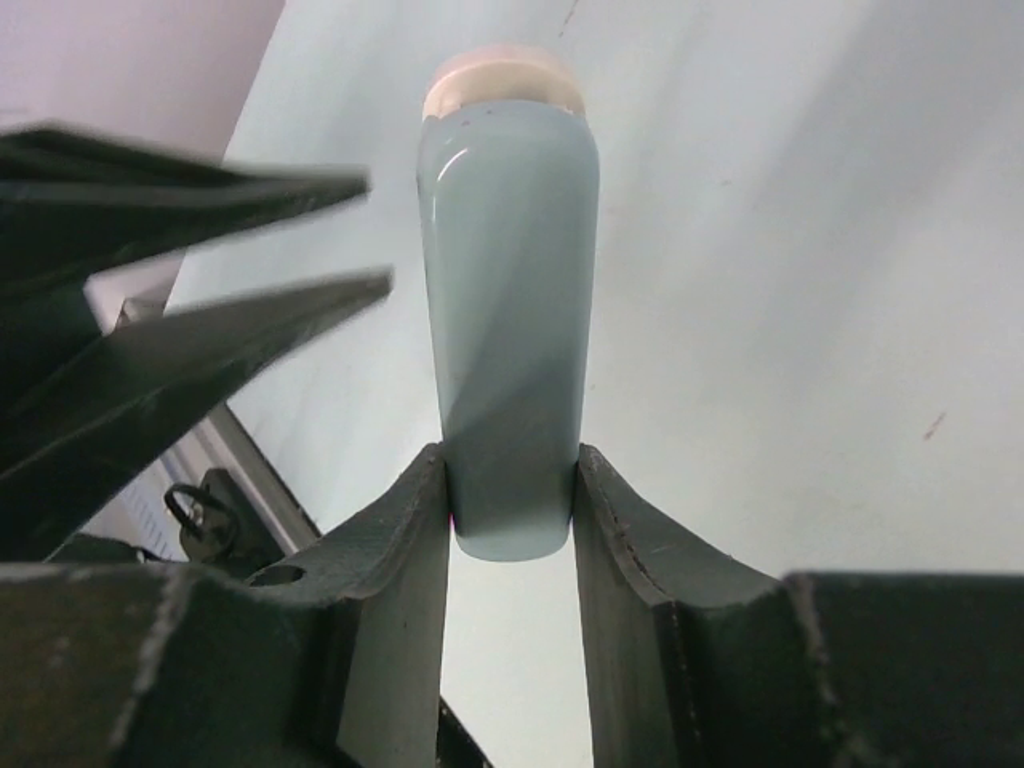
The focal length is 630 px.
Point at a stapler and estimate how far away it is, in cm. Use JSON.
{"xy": [509, 306], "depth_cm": 10.7}
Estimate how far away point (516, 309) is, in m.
0.108
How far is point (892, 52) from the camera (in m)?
0.219
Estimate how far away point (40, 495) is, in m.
0.112
